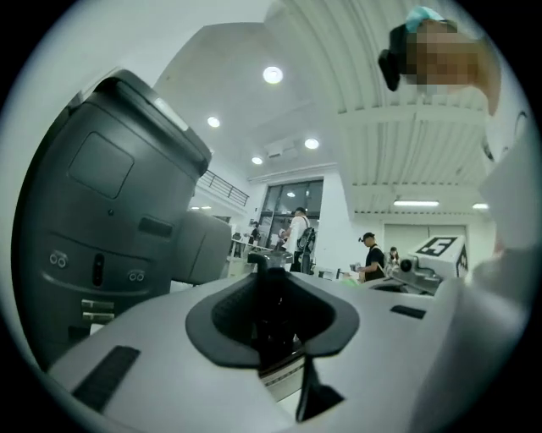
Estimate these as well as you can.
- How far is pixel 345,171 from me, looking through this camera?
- Its depth is about 207.2 centimeters.
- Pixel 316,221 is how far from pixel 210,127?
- It's about 575.0 centimeters.
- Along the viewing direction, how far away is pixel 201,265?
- About 65.4 centimeters from the camera.
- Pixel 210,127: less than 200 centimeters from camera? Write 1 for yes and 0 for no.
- 0
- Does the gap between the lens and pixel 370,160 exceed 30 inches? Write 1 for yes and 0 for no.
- 1
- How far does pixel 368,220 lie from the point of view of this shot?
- The camera is 374.2 centimeters from pixel 368,220.
